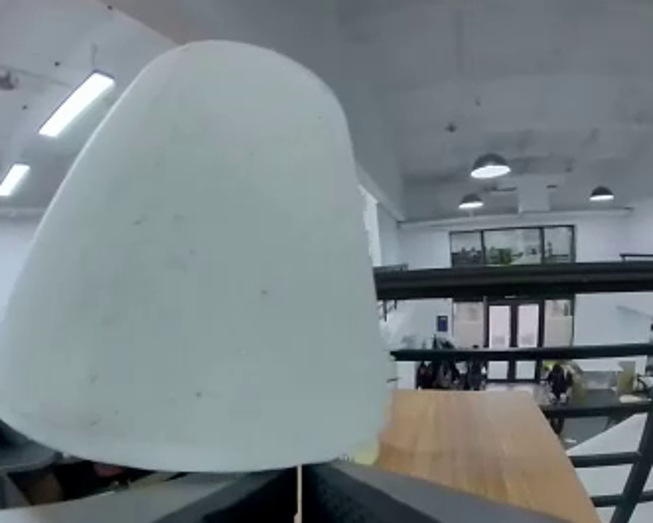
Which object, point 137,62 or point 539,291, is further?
point 137,62

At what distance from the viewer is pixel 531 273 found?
680mm

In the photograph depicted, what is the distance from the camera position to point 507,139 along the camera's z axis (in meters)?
5.128

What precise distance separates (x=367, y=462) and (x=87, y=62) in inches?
157.90

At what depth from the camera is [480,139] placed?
520.4 cm

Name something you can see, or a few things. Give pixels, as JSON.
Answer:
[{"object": "white shade", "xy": [192, 275]}]

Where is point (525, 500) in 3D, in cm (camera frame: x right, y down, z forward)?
(26.1, 28.5, 26.9)

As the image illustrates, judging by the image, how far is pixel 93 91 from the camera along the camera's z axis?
2.126 metres

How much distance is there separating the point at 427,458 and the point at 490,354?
490mm

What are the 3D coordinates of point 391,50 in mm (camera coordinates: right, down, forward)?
(832, -2613, 3381)

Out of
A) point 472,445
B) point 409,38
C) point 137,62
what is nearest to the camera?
point 472,445

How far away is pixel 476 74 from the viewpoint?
3.704m

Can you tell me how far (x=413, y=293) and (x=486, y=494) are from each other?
1.758ft

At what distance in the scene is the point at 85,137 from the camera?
12.031 feet

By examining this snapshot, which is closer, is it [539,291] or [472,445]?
[472,445]

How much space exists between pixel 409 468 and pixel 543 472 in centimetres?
19.7

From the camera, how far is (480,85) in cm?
392.5

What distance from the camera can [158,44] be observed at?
2508 mm
